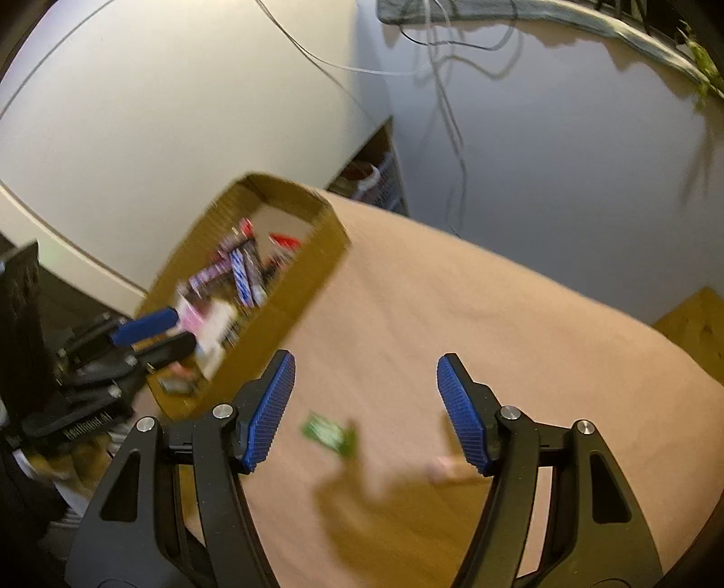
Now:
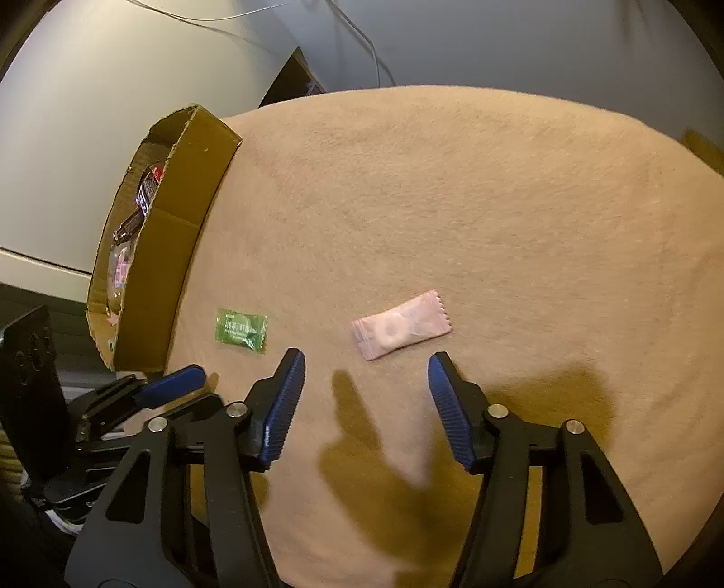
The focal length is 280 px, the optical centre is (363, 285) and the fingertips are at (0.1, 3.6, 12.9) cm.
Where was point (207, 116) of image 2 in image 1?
[334, 219]
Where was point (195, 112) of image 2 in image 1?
[326, 214]
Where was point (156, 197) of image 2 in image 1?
[274, 294]
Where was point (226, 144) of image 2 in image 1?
[337, 247]
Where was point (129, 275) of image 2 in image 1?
[225, 353]
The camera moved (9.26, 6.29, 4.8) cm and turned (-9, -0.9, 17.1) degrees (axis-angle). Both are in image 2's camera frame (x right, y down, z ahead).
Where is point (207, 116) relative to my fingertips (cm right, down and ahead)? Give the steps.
Match in image 1: (334, 219)
Lens distortion: too large to triangulate
Depth by eye ≈ 18.2 cm
Right of the camera ≈ -13.6 cm
Down from the camera ≈ -14.8 cm
Offset = (right, down, depth) - fingertips = (-13.6, -14.8, 18.2) - (0.1, 3.6, 12.9) = (-13.7, -18.4, 5.3) cm
If I closed now, would that point be between the fingertips? no
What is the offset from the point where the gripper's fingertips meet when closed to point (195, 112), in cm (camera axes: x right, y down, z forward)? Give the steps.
Match in image 1: (326, 214)
Lens distortion: too large to triangulate
Depth by eye ≈ 17.1 cm
Right of the camera ≈ -14.2 cm
Down from the camera ≈ -14.6 cm
Offset = (right, down, depth) - fingertips = (-14.2, -14.6, 17.1) - (0.1, 3.6, 12.9) = (-14.3, -18.2, 4.2) cm
If I closed now, would that point be between the fingertips? no
